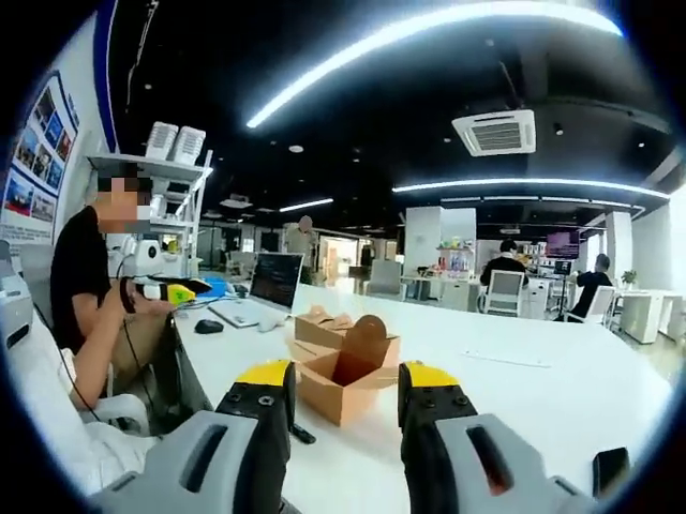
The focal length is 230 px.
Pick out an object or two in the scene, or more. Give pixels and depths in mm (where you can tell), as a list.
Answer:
- seated person [91,295]
- open paper box [345,376]: 381 mm

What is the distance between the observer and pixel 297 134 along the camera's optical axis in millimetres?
2863

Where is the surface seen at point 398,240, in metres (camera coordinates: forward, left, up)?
(5.633, -1.321, 0.441)

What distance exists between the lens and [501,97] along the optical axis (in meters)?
1.485

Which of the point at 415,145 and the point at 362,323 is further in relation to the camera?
the point at 415,145

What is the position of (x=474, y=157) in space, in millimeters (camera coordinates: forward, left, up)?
(2875, -2003, 1564)

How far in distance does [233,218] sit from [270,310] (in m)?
5.405

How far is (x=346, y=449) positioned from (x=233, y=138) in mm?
3732

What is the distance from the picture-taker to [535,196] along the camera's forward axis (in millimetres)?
3612

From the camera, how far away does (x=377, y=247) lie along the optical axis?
5691 millimetres

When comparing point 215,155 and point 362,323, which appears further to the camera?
point 215,155

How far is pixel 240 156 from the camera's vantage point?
3421mm

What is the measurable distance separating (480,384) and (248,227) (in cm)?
602.1

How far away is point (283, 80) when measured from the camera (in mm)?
1690

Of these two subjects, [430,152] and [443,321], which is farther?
[430,152]

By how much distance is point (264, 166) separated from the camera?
387.6 centimetres

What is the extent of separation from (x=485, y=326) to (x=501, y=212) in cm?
547.1

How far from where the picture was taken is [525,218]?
456.4 centimetres
